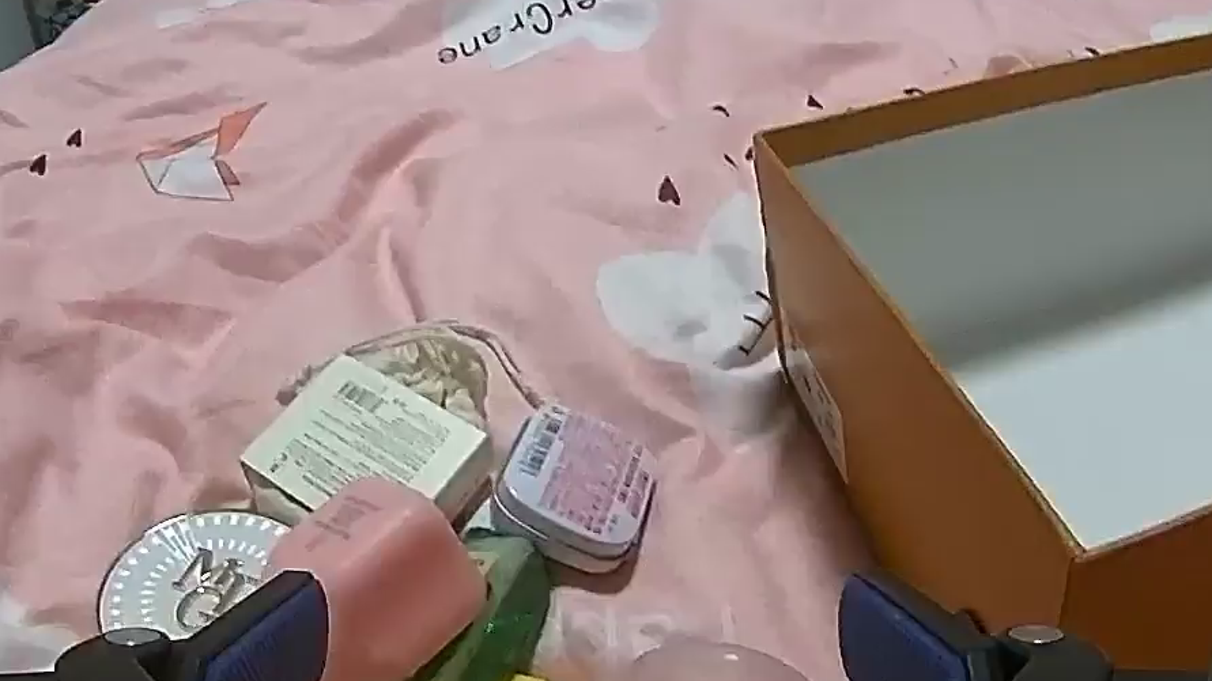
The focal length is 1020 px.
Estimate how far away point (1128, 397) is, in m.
0.363
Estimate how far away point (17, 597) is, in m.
0.283
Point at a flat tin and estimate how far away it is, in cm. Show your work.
Pixel: (578, 488)
Edge pixels: (507, 458), (644, 521)
Span in pixels = sqrt((644 - 507)**2 + (521 - 458)**2) = 151 px
True span ~ 4.9 cm
Distance from the camera = focal length * true span / span in pixels = 1020 * 4.9 / 151 = 33.1 cm
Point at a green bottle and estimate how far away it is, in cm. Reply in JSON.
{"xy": [483, 662], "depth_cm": 28.0}
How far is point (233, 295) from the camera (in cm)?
42.7
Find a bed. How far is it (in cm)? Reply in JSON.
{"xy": [34, 282], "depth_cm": 39.9}
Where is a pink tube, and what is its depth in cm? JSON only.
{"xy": [395, 581], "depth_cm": 25.1}
